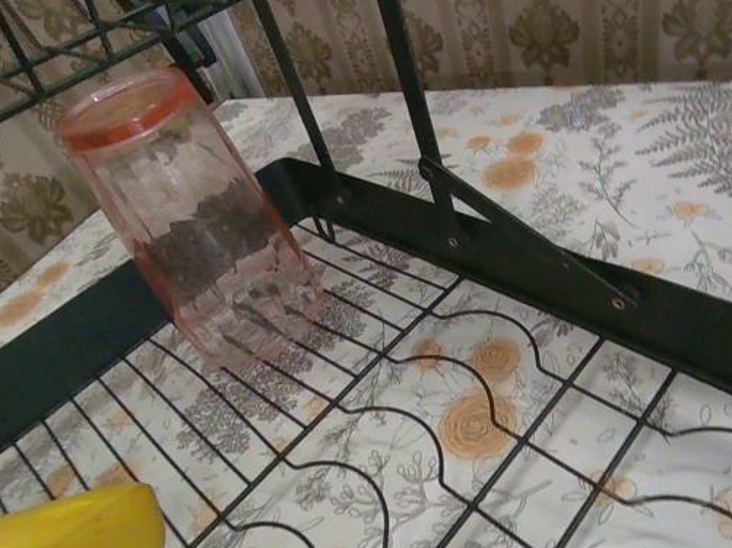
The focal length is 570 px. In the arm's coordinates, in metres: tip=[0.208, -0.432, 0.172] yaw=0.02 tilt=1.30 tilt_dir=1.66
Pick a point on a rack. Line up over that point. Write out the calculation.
Rack: at (28, 420)
Going straight down, the gripper lands: below the picture
Offset right in the picture ≈ -0.272 m
Offset up in the picture ≈ 0.147 m
Picture right, in the arm's axes = (cos(yaw), sin(yaw)) = (cos(0.02), sin(0.02)) = (1.000, 0.020)
Picture up, in the arm's axes = (-sin(yaw), cos(yaw)) = (-0.020, 1.000)
Move = offset right · picture right + offset up · picture up = -0.272 · (1.000, 0.020) + 0.147 · (-0.020, 1.000) = (-0.275, 0.142) m
New position = tip + move = (0.208, -0.432) + (-0.275, 0.142) = (-0.067, -0.290) m
Length of the move = √((-0.275)² + 0.142²) = 0.309 m
Already lined up (within 0.02 m)? 0.309 ≥ 0.02, so no
